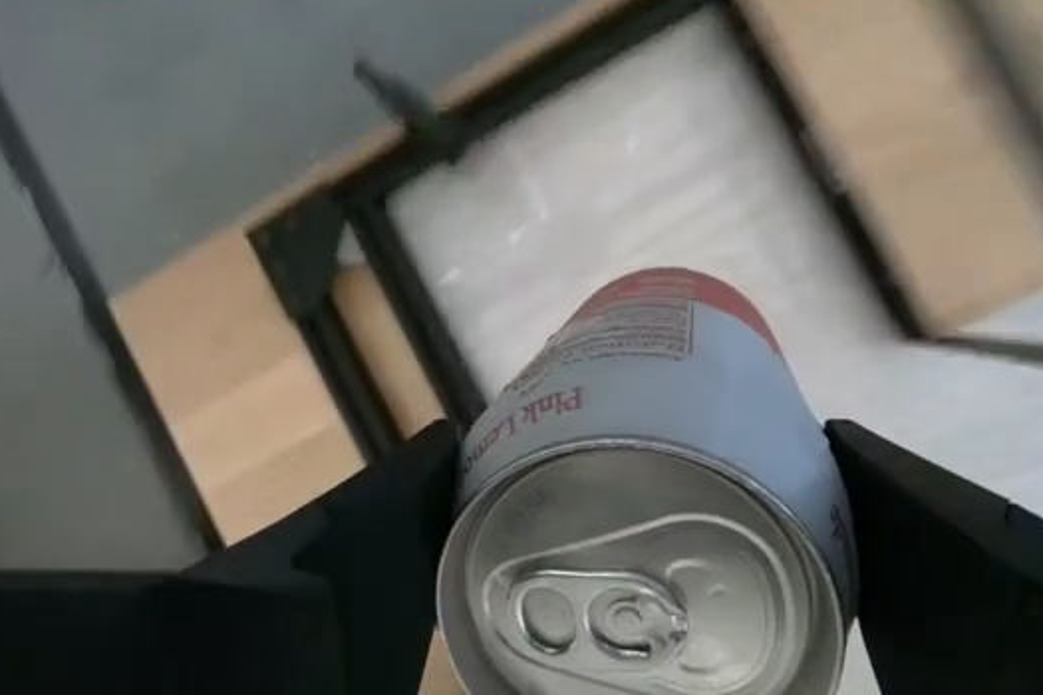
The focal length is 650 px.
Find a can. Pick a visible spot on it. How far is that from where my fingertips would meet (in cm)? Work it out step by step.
Where the fingertips would meet: pixel (609, 457), depth ≈ 11.0 cm
Can: pixel (648, 558), depth ≈ 8.4 cm
Ahead = object depth − fingertip depth = 8.4 − 11.0 = -2.6 cm
Right of the fingertips ≈ 0.3 cm
Down from the fingertips ≈ 0.9 cm
Straight-line distance = √(ahead² + right² + down²) = √((-2.6)² + 0.3² + 0.9²) = 2.8 cm
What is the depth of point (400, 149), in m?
0.34
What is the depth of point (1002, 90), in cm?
26.9
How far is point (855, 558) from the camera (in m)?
0.08
